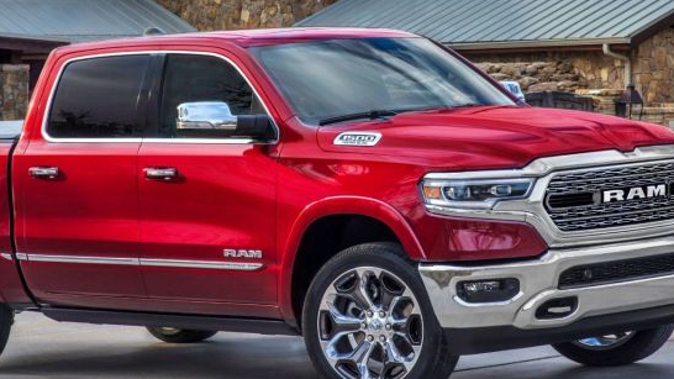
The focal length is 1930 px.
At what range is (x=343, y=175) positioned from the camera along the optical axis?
32.9ft

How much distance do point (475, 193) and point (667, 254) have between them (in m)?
1.24

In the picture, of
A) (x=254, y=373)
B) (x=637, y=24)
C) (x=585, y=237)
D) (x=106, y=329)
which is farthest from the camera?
(x=637, y=24)

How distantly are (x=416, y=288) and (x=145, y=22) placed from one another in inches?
1334

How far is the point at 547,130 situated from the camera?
32.6ft

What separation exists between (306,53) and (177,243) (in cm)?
132

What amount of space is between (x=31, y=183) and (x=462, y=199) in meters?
3.07

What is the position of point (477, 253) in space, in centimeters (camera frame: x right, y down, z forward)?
(70, 32, 964)

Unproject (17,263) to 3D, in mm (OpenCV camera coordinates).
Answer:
(-1925, 447, 11590)

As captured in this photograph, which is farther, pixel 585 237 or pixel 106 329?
pixel 106 329

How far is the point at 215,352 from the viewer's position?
12.9 m

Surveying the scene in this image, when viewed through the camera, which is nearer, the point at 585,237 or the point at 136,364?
the point at 585,237

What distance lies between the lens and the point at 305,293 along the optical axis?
10.5 m

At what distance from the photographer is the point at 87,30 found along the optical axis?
138 ft

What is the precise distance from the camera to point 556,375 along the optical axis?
1124 centimetres

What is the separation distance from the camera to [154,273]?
10.9 meters

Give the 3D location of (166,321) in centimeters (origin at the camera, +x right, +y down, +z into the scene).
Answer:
(-98, 76, 1108)

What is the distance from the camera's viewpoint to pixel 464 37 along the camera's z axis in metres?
38.5

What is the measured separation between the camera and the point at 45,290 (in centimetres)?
1156

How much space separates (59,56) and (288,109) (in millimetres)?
1997

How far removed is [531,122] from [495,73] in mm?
27806

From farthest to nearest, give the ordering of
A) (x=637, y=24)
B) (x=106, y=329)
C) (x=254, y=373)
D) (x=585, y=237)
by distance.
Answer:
(x=637, y=24) > (x=106, y=329) > (x=254, y=373) > (x=585, y=237)

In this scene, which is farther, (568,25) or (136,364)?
(568,25)
